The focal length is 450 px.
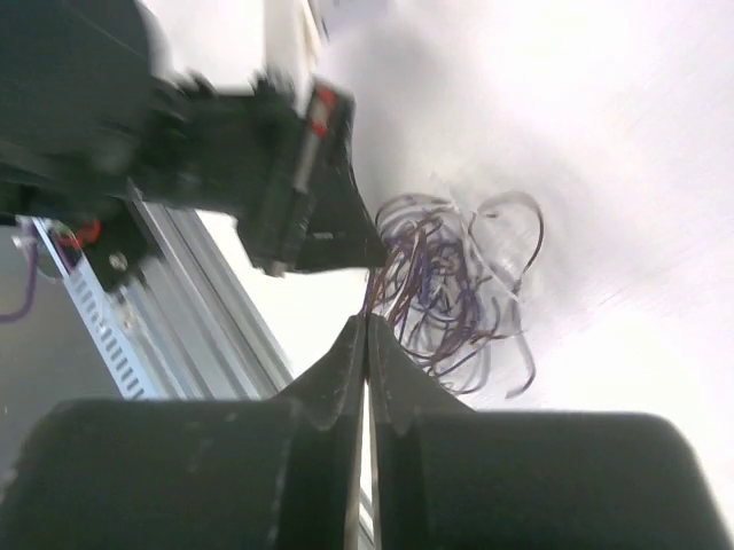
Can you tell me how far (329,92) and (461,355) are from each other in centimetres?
18.2

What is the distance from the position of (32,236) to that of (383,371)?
0.50 metres

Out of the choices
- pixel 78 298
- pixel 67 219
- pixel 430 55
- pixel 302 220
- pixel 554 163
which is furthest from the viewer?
pixel 78 298

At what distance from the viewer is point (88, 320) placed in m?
0.42

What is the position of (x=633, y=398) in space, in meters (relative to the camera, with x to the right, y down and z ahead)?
(0.155, 0.068, 0.258)

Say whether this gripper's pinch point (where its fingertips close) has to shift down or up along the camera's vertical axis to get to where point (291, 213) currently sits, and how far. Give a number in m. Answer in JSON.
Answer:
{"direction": "up", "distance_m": 0.051}

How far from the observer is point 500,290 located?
0.29 m

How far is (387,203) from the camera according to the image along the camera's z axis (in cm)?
31.4

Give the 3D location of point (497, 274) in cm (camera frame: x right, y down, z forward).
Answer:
(8.3, -0.4, 28.7)

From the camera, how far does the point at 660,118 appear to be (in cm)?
25.5

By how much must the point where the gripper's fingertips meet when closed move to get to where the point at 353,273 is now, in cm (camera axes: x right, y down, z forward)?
(-0.9, -2.3, 17.4)

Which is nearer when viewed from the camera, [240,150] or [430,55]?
[240,150]

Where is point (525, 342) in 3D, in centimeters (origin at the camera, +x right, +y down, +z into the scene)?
(9.9, 3.9, 28.1)

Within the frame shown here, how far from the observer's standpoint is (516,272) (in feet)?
0.93

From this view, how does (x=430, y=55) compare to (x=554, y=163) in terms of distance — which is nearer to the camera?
(x=554, y=163)

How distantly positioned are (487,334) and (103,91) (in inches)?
9.48

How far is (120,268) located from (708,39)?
0.46 meters

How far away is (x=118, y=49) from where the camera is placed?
0.12 m

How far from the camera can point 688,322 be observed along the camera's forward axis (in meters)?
0.25

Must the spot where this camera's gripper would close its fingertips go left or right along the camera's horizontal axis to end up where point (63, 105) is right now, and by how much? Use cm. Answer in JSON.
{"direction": "left", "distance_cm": 7.9}

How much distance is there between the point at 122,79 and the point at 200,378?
0.29m

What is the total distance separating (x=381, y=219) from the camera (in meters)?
0.32

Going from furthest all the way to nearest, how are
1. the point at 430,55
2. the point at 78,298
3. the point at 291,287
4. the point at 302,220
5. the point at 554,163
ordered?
the point at 78,298
the point at 291,287
the point at 430,55
the point at 554,163
the point at 302,220

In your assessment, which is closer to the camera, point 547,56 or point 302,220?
point 302,220

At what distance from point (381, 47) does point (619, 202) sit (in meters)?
0.19

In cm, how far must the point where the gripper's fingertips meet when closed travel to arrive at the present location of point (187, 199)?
11.4

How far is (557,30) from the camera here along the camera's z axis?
0.28 metres
